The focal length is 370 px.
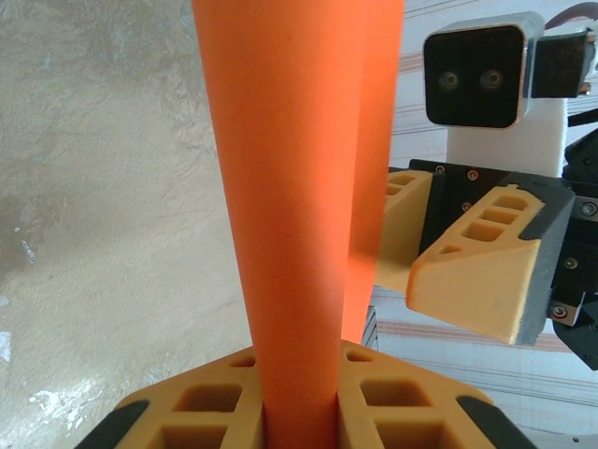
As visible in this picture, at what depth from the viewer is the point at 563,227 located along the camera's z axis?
0.125 m

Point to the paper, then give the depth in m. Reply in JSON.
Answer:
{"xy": [299, 187], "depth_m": 0.048}

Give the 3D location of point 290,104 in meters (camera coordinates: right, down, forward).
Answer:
(-0.001, -0.014, 0.044)

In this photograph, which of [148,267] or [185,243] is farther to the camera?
[185,243]

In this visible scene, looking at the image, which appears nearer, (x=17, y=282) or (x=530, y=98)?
(x=530, y=98)

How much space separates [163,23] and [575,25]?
24.9 centimetres

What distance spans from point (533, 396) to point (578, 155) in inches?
26.67

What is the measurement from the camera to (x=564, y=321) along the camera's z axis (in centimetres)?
15.3

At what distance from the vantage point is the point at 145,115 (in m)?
0.249

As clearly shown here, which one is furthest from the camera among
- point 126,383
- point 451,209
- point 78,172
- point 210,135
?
point 210,135

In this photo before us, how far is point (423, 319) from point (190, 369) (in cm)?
59.5

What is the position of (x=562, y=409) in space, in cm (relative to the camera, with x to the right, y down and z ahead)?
(49.0, 34.2, 66.1)

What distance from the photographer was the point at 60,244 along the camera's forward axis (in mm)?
196

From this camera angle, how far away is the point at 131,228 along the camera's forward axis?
23.7cm

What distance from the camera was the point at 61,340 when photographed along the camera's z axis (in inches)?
7.68

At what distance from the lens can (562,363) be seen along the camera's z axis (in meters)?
0.643

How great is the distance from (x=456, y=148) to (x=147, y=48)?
0.214 metres

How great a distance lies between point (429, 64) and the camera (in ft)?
0.536
